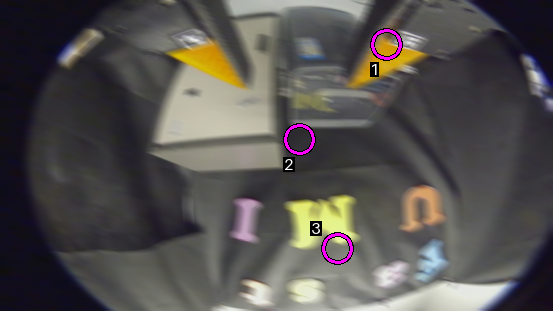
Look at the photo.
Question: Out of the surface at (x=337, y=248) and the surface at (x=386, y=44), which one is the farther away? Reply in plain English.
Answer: Looks like the surface at (x=337, y=248).

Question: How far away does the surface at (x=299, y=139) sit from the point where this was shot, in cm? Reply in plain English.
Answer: 107.5 centimetres.

